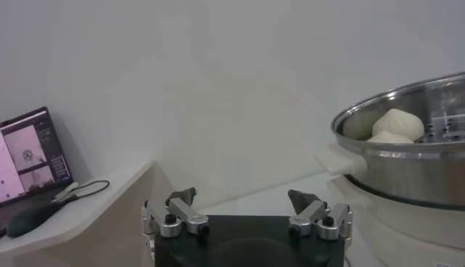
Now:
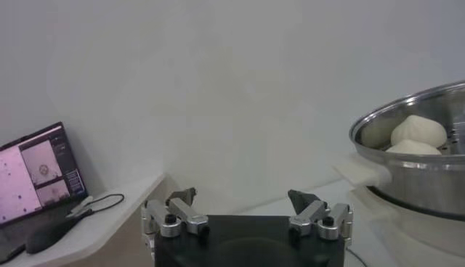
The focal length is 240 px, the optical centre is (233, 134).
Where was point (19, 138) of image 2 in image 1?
[1, 122]
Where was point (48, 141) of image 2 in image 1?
[32, 126]
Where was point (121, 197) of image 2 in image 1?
[106, 184]
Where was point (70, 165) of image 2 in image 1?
[55, 151]
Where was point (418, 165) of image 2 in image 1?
[393, 155]
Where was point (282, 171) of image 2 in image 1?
[269, 162]
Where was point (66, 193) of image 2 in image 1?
[51, 179]
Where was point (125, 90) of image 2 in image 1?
[112, 76]
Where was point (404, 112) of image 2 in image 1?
[385, 106]
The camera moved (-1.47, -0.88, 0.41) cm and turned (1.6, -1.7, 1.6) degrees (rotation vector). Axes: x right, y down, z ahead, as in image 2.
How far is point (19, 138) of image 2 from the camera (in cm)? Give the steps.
Same point in image 1: (1, 122)
Lens distortion: small
Without the rotation = (1, 122) rotated by (-1.6, 1.7, -1.6) degrees = (14, 135)
Shift in x = 14 - 19 = -5 px, too small to triangulate
Estimated depth ≈ 75.4 cm
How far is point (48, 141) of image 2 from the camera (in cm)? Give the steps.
Same point in image 1: (32, 126)
Lens distortion: small
Without the rotation = (32, 126) rotated by (-1.6, 1.7, -1.6) degrees = (44, 138)
Shift in x = 44 - 48 = -4 px, too small to triangulate
Estimated depth ≈ 71.8 cm
